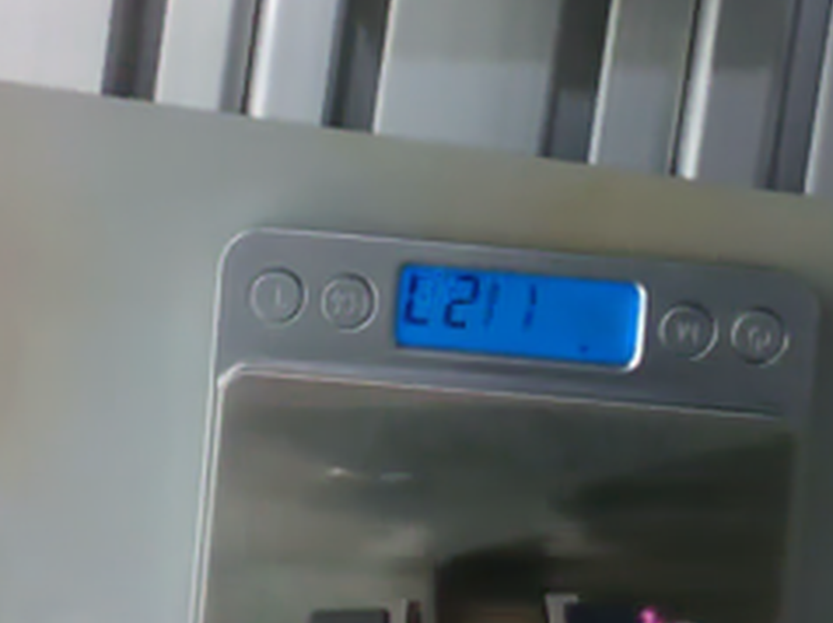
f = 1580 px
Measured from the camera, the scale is 11 inches away.
